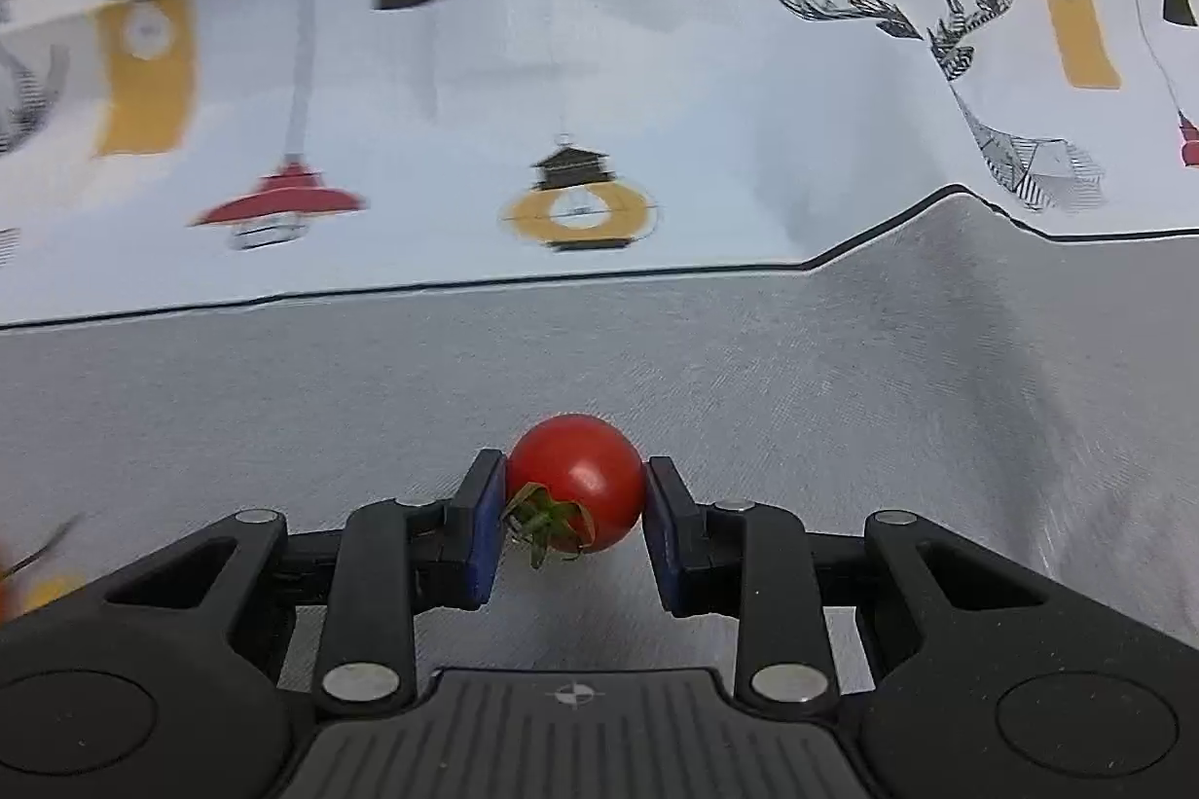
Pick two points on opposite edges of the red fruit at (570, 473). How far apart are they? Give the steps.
Real size ≈ 2.8 cm
Edges: (557, 416), (589, 551)
Size in the image = √((589 − 557)² + (551 − 416)²) = 139 px
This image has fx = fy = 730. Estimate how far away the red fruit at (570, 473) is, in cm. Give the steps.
Depth = focal length × real size / size in the image = 730 × 2.8 / 139 = 14.7 cm
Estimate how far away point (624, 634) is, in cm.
17.4
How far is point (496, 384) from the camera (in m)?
0.24
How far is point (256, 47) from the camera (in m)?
0.37
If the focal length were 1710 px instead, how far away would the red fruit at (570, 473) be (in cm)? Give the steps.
Depth = focal length × real size / size in the image = 1710 × 2.8 / 139 = 34.4 cm
